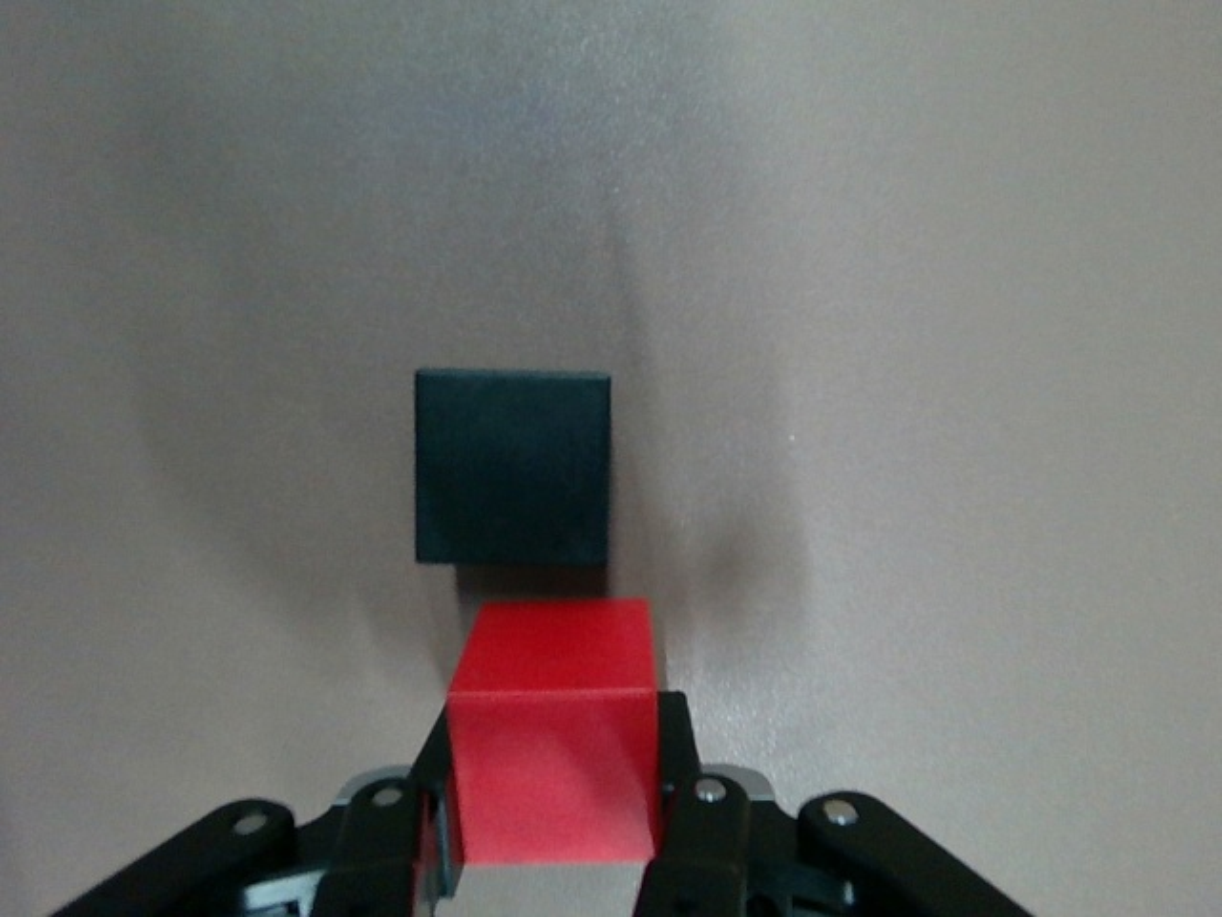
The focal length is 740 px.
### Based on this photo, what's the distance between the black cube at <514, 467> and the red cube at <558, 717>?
Approximately 4.5 centimetres.

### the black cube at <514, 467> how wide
Approximately 3.6 centimetres.

